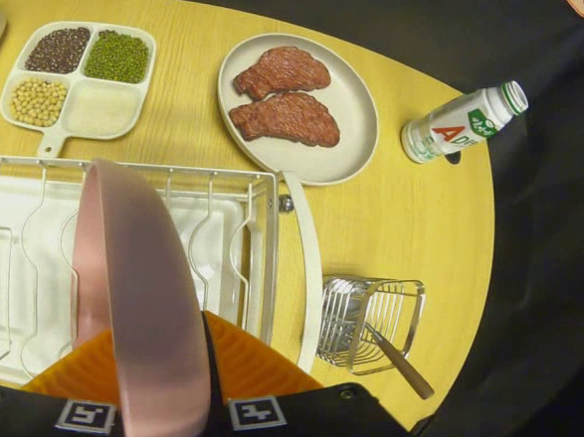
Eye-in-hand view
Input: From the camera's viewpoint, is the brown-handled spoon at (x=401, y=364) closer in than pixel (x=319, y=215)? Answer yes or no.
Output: Yes
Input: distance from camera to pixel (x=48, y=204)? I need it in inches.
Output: 9.8 in
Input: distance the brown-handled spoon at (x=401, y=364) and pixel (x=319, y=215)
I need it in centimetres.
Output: 20.7 cm
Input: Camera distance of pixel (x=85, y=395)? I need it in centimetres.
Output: 6.9 cm
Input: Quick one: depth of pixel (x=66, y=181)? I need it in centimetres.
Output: 25.7 cm
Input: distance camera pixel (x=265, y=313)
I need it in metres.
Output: 0.274 m
